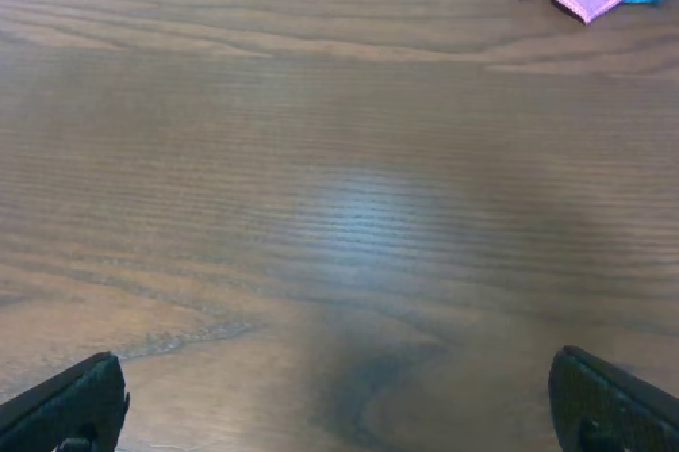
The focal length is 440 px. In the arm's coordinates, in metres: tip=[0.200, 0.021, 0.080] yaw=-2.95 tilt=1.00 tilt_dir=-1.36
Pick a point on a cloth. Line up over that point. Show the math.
Cloth: at (584, 3)
Spot straight below the gripper: (335, 438)
Offset right in the picture ≈ 0.171 m
Offset up in the picture ≈ 0.263 m
Picture right, in the arm's axes = (cos(yaw), sin(yaw)) = (cos(-2.95), sin(-2.95)) = (-0.982, -0.190)
Picture up, in the arm's axes = (-sin(yaw), cos(yaw)) = (0.190, -0.982)
Move = offset right * picture right + offset up * picture up = 0.171 * (-0.982, -0.190) + 0.263 * (0.190, -0.982) = (-0.118, -0.291) m
Target = tip + move = (0.200, 0.021) + (-0.118, -0.291) = (0.082, -0.270) m
Length of the move = sqrt((-0.118)^2 + (-0.291)^2) = 0.314 m
Lined up already (within 0.02 m)? 0.314 >= 0.02, so no
